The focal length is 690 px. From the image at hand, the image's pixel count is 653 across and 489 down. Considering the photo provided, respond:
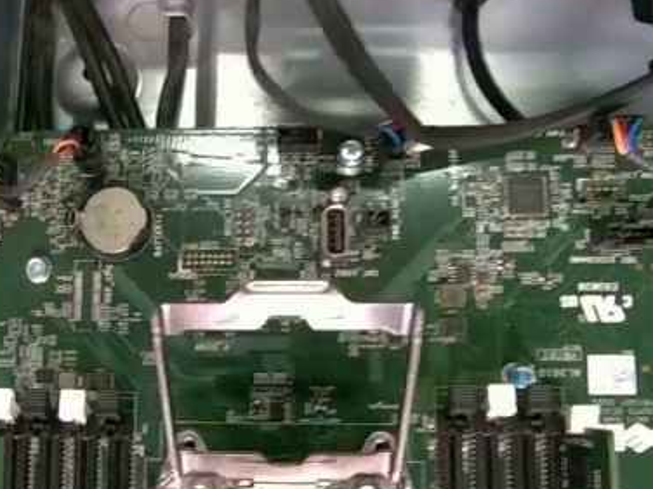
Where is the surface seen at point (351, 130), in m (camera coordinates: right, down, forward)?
(0.007, -0.036, 0.224)

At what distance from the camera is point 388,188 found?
212 mm

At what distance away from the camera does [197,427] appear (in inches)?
7.63

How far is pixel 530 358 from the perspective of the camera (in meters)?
0.204

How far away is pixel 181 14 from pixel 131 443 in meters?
0.140

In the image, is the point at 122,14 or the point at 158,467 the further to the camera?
the point at 122,14

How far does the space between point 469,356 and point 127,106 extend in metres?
0.134

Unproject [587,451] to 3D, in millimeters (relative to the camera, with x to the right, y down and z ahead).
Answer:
(66, 53, 178)

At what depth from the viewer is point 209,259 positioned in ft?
0.669

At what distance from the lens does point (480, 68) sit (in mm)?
224

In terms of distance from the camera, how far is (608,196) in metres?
0.215

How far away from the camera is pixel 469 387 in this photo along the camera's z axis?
0.649 ft

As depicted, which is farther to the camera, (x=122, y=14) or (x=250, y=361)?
(x=122, y=14)

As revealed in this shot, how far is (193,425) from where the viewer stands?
194mm

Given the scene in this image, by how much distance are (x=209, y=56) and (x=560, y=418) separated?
0.157 m

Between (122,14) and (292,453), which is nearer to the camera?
(292,453)

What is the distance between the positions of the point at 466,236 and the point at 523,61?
67mm
